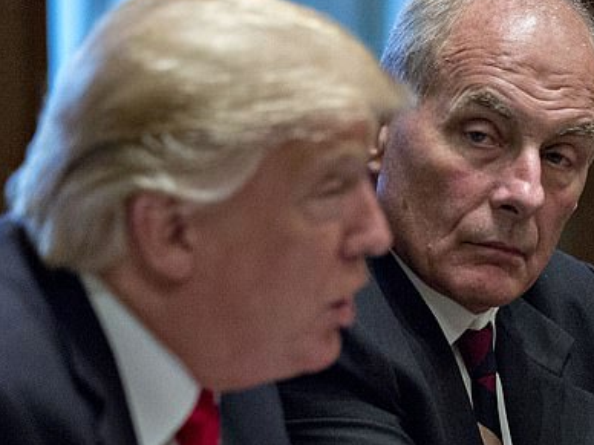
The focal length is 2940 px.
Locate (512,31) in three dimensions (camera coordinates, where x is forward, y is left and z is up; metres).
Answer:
(4.42, -0.32, 0.29)

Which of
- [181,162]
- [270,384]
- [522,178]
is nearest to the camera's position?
[181,162]

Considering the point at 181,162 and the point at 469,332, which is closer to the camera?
the point at 181,162

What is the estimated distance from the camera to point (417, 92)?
4.48m

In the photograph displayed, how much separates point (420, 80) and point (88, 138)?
5.48 feet

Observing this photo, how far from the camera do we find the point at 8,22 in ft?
22.1

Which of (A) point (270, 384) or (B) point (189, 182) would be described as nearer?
(B) point (189, 182)

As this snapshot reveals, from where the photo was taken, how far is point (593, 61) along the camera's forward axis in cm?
453

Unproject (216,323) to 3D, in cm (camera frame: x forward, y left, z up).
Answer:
(300, 8, -10)

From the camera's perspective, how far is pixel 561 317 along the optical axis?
4.93 meters

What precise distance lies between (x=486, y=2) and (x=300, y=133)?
1640 millimetres

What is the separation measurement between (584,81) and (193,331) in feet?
5.21

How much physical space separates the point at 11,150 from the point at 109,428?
3.89 metres

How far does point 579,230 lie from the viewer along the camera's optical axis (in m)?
8.67

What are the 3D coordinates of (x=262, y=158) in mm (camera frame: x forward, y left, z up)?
(2879, 34, 63)

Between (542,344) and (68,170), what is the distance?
199 cm

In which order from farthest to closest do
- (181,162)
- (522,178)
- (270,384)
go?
1. (522,178)
2. (270,384)
3. (181,162)

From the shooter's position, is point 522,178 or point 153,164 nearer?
point 153,164

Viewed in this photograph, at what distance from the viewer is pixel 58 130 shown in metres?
2.92

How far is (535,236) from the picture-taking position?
4.42 metres

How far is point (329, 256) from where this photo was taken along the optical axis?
3.03 metres

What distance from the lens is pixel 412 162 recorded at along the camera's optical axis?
4.42 m

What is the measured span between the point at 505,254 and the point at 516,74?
0.88ft
